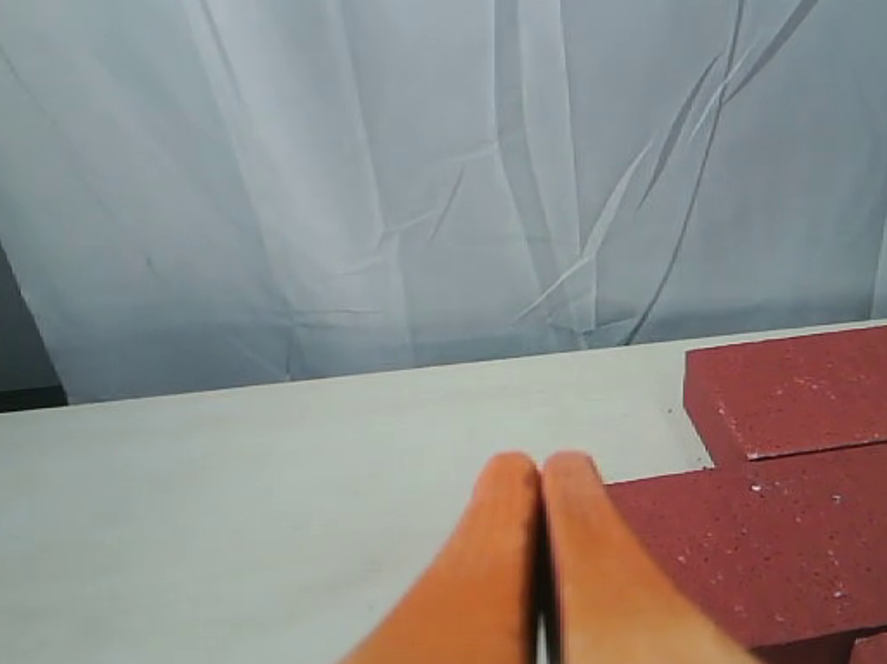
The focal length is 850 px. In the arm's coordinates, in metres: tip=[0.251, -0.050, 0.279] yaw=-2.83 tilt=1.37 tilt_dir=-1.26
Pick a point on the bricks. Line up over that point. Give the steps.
Bricks: pixel (810, 521)
Where the gripper would land: below the image
Offset right in the image ≈ 0.153 m
Offset up in the image ≈ 0.242 m
Image right, in the arm's axes = (cos(yaw), sin(yaw)) = (cos(-2.83), sin(-2.83)) = (-0.952, -0.307)
Image up, in the arm's axes = (-sin(yaw), cos(yaw)) = (0.307, -0.952)
Move = offset right × image right + offset up × image up = 0.153 × (-0.952, -0.307) + 0.242 × (0.307, -0.952) = (-0.071, -0.277) m
Target = tip + move = (0.251, -0.050) + (-0.071, -0.277) = (0.180, -0.327) m
Length of the move = √((-0.071)² + (-0.277)²) = 0.286 m
Lined up before the move (within 0.02 m)? 0.286 ≥ 0.02, so no
